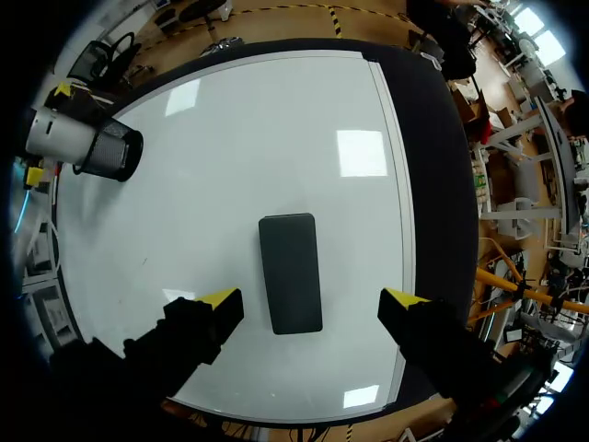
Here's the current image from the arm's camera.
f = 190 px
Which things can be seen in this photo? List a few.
A dark block, a white board, a mesh container, gripper fingers, a chair
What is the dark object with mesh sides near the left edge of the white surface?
It looks like a mesh cup or basket.
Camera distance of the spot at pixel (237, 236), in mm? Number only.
195
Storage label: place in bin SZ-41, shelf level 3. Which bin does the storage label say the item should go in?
Bin SZ-41
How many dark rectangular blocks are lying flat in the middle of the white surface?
There is one dark rectangular block.
